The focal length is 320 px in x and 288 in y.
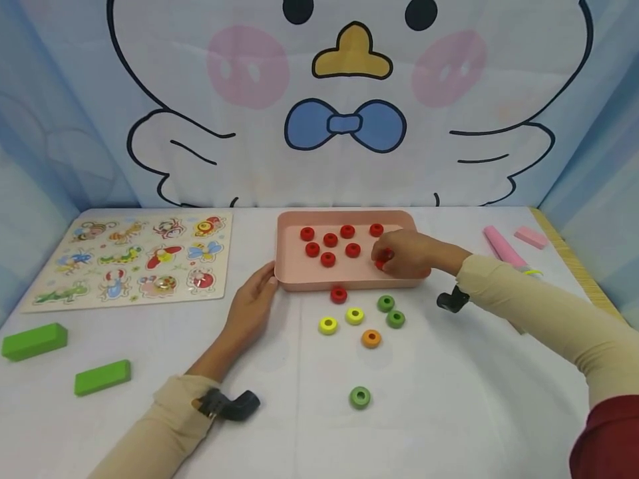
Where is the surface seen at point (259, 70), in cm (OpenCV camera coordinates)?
(-8.5, -26.6, 46.9)

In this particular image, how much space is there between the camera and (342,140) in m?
0.597

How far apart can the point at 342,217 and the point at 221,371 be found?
0.379 meters

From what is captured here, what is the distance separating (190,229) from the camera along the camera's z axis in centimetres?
64.6

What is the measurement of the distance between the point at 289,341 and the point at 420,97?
47.6 cm

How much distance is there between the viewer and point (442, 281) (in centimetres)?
59.1

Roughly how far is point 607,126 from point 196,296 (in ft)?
2.583

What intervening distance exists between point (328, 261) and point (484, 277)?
27.0 cm

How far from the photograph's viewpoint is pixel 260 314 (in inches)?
18.64

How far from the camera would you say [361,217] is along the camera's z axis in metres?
0.657

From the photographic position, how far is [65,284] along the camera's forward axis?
55.1 cm

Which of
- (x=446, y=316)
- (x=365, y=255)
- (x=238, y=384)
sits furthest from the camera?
(x=365, y=255)

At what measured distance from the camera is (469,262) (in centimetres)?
42.5

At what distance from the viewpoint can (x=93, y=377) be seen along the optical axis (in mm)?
440

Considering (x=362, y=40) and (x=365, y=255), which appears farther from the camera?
(x=365, y=255)

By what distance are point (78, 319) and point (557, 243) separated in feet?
2.923

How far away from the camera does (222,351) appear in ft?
1.429

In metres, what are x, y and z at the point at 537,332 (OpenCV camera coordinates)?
(0.249, 0.117, 0.354)

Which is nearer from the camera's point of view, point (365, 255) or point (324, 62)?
point (324, 62)

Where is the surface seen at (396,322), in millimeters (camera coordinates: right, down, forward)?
(124, 148, 512)

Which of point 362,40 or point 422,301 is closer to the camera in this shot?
point 362,40

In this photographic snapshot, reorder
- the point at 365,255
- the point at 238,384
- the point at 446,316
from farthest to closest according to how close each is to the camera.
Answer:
1. the point at 365,255
2. the point at 446,316
3. the point at 238,384

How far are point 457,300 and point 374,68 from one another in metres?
0.410
